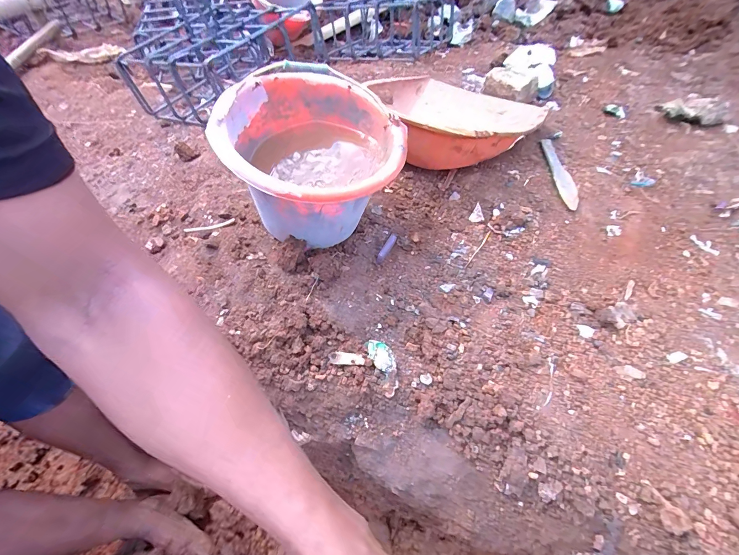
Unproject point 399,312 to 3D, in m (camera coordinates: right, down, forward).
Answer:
(0.048, 0.055, 0.551)

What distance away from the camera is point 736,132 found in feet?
2.941

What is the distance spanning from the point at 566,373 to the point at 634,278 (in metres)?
0.271

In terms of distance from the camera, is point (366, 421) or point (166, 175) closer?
point (366, 421)

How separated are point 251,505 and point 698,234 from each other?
916mm

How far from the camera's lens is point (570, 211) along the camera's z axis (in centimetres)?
72.0

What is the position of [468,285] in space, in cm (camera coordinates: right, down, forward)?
(17.1, 1.4, 59.7)

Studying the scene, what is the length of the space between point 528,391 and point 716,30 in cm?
194.8

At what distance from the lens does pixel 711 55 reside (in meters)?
1.315

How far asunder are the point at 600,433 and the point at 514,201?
0.449 m

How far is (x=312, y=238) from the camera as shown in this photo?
57.8 cm

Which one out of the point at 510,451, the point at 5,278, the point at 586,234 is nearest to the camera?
the point at 5,278

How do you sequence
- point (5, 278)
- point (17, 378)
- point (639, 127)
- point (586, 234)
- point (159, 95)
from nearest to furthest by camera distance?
point (5, 278)
point (17, 378)
point (586, 234)
point (639, 127)
point (159, 95)

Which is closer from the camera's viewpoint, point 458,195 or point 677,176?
point 458,195

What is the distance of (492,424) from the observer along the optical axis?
0.460m

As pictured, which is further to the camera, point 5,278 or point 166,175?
point 166,175

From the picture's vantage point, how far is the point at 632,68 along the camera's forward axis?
1.238 m

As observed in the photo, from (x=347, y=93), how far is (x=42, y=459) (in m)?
1.072

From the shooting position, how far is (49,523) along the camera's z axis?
52.7 cm

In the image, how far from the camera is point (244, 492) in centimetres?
21.2

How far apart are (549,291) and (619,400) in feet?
0.641

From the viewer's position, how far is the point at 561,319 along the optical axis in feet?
1.887

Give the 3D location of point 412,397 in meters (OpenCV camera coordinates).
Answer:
(0.059, 0.164, 0.474)
